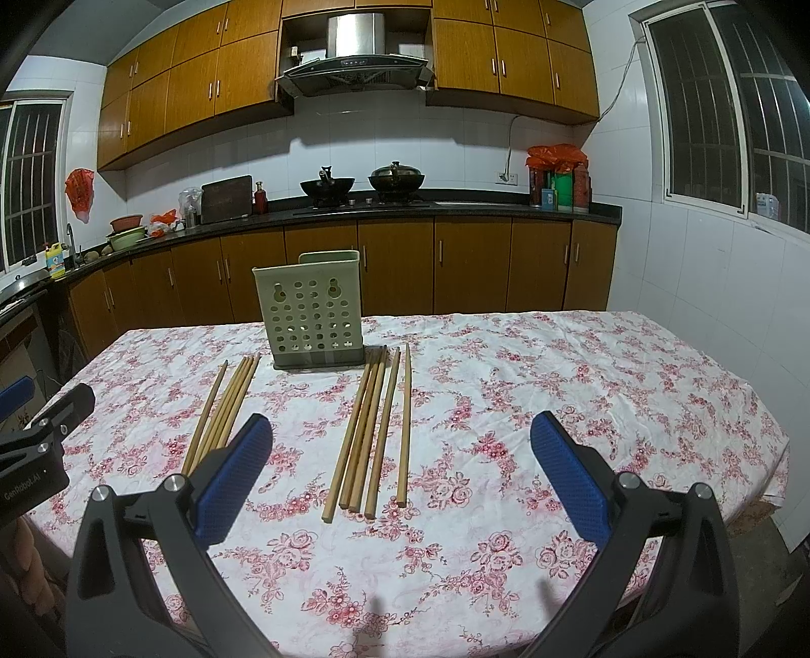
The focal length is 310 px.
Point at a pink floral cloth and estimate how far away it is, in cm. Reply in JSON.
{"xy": [462, 572], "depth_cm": 16.5}
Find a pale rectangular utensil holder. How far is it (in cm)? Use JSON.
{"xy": [310, 300], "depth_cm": 37.5}
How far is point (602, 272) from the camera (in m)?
1.646
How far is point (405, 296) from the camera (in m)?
1.648
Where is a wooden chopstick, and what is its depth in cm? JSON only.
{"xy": [395, 359], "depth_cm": 42.1}
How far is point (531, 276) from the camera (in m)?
1.637
